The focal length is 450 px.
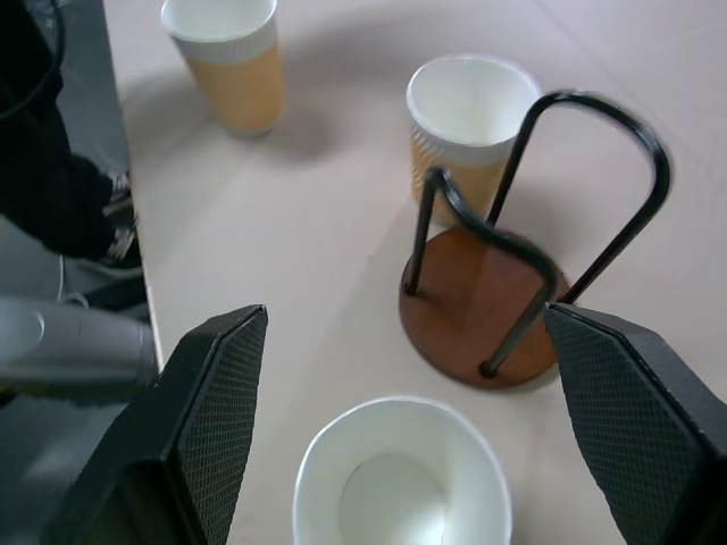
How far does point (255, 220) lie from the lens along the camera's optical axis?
314mm

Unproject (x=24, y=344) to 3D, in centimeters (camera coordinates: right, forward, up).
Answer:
(-28.5, 37.9, -6.2)

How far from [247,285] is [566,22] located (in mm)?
375

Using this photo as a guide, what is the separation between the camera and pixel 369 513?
0.744 ft

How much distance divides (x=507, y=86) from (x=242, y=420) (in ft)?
0.809

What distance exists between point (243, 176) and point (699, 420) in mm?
315

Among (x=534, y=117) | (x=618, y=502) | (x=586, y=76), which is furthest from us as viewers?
(x=586, y=76)

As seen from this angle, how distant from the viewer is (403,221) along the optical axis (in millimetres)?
308

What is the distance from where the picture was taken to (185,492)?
60mm

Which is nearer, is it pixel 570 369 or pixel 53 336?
pixel 570 369

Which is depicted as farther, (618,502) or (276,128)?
(276,128)

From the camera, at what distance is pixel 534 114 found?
216 millimetres

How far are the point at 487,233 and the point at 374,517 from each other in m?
0.156

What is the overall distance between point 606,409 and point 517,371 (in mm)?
185

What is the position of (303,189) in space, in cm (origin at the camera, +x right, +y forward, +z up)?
(-3.9, 32.5, 6.0)

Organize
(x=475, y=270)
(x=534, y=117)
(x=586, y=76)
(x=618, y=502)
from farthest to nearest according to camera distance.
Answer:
(x=586, y=76), (x=475, y=270), (x=534, y=117), (x=618, y=502)

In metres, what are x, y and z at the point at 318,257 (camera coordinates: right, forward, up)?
(-0.026, 0.299, 0.010)

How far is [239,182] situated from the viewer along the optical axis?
330mm

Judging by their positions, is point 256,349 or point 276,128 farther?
point 276,128

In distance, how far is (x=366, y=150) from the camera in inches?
13.34

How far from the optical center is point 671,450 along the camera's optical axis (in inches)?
2.46

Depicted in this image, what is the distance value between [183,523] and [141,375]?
45.2 centimetres

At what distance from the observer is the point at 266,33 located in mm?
293
